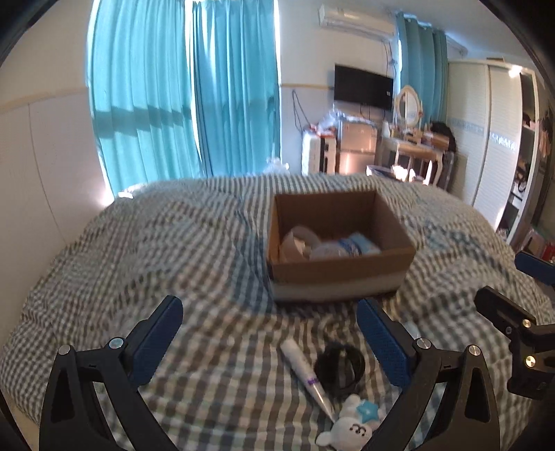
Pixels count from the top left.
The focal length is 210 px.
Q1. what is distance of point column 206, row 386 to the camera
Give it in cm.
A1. roughly 16.1 cm

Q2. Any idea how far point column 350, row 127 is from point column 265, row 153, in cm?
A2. roughly 102.9 cm

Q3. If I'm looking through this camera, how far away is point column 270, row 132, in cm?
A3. roughly 221.5 cm

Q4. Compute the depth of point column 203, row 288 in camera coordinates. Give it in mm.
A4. roughly 296 mm

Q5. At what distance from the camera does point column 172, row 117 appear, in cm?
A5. roughly 142.2 cm

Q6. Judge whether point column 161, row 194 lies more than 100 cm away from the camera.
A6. no

